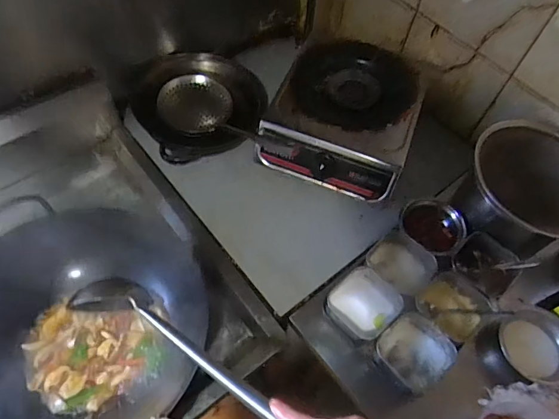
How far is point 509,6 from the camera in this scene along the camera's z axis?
82.5 centimetres

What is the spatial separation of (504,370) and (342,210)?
41.0 cm

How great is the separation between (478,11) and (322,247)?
0.582m

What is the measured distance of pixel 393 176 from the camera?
0.841 meters

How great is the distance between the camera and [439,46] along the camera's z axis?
983 mm

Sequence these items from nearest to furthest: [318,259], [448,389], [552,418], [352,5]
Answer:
[552,418], [448,389], [318,259], [352,5]

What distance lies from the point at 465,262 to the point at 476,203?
0.152 meters

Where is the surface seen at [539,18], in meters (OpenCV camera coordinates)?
(0.484, -0.356, 0.793)

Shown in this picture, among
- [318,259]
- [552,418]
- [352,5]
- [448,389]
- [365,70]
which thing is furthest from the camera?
[352,5]

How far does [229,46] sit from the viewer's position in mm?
1099

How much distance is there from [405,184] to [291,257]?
35.6 cm

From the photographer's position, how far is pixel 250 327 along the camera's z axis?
75.5 centimetres

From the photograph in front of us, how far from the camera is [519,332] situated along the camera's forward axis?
78.1 cm

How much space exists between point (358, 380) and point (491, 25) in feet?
2.451

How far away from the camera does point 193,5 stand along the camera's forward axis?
1010 mm

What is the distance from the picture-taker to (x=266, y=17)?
111.4 cm

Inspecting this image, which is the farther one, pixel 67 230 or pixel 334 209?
pixel 334 209

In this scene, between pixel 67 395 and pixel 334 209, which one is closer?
pixel 67 395

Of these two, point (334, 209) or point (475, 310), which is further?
point (334, 209)

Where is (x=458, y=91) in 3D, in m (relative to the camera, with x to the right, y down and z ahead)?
(0.419, -0.278, 0.999)

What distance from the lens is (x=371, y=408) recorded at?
0.716 m

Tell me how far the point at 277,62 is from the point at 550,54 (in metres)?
0.618

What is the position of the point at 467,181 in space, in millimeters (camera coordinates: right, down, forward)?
(412, -62, 932)
